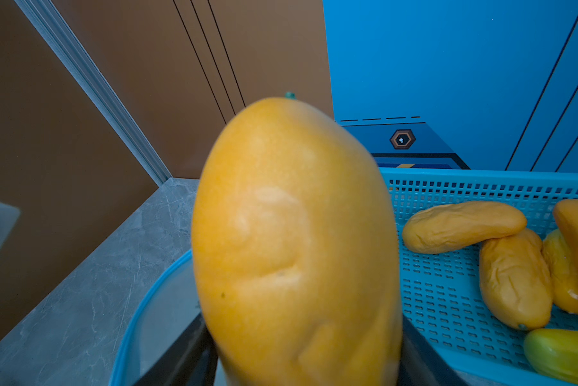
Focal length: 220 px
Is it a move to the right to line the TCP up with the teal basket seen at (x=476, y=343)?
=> Yes
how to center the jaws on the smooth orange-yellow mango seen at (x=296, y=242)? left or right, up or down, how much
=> 0.1 in left and 2.0 in up should do it.
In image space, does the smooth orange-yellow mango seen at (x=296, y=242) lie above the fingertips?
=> Yes.
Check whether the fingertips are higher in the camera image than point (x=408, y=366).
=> Yes.
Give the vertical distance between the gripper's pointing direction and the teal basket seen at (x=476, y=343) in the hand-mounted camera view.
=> Just 7.9 in down.
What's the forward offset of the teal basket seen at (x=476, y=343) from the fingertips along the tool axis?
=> Approximately 4.1 in.
